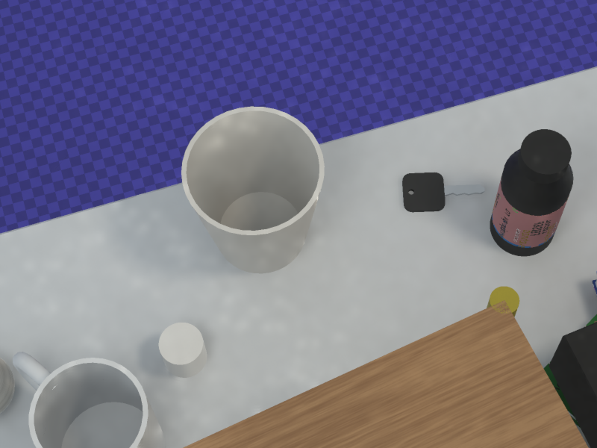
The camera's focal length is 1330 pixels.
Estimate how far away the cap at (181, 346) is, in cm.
87.1
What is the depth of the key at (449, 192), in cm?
89.8
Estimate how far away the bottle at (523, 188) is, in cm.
79.8
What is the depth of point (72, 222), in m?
0.898
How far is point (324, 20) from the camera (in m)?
1.692
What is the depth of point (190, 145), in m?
0.813
